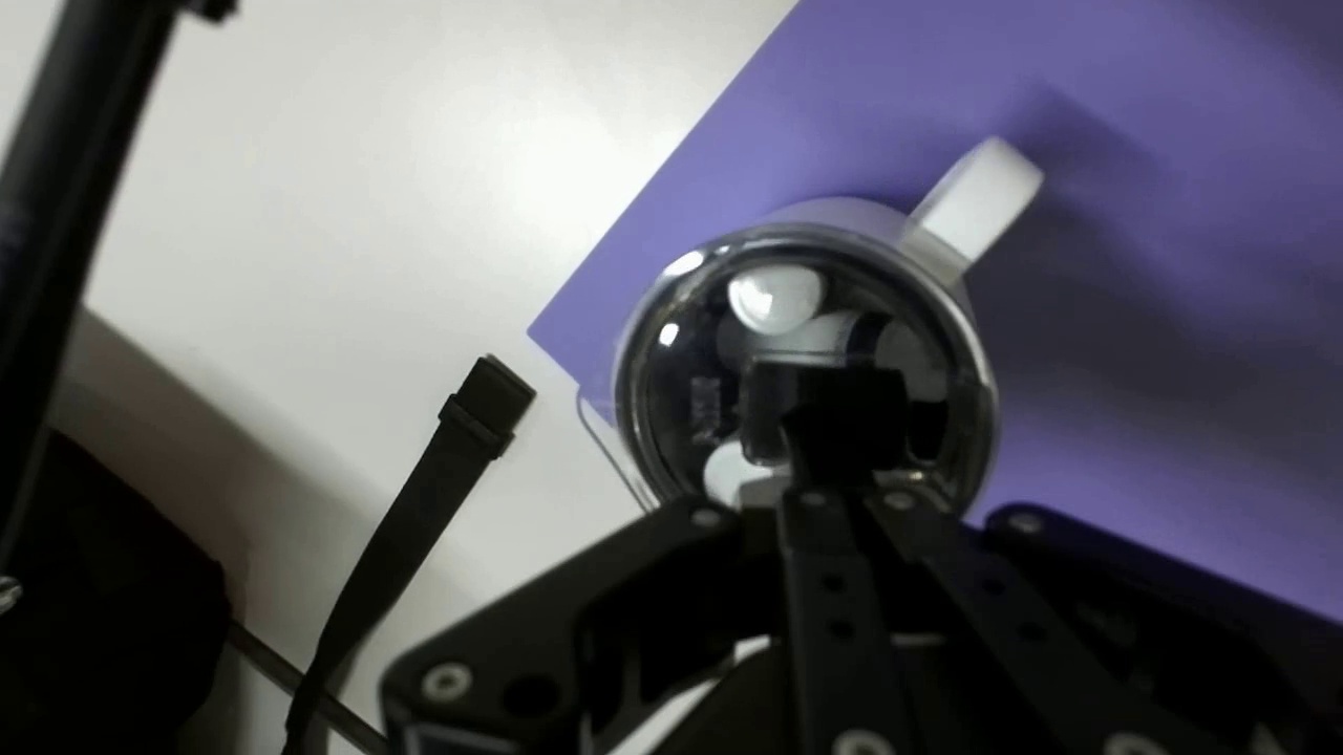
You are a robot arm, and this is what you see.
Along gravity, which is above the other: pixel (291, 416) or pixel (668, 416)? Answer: Pixel (668, 416)
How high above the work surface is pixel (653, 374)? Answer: Roughly 9.7 centimeters
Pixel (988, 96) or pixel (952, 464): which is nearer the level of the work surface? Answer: Pixel (988, 96)
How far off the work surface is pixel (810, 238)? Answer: Roughly 9.3 centimeters
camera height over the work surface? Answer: Roughly 26.2 centimeters
